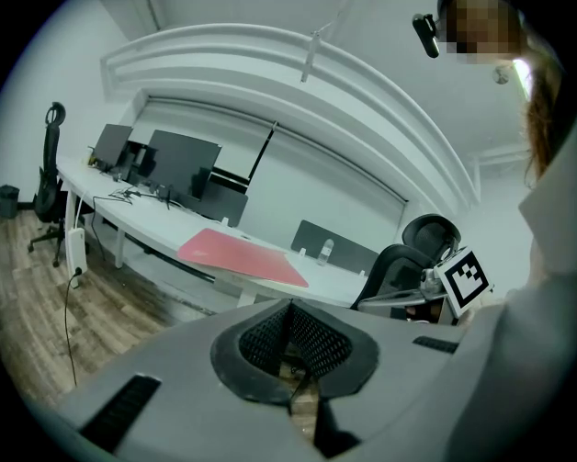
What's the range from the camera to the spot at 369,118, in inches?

35.1 in.

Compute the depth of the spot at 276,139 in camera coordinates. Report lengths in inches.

46.2 in.

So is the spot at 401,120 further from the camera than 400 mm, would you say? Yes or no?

yes

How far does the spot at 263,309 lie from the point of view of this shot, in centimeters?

Around 8.8 cm.

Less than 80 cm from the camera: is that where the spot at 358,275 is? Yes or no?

no

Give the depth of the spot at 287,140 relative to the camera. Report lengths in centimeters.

Estimated at 118.8 cm.

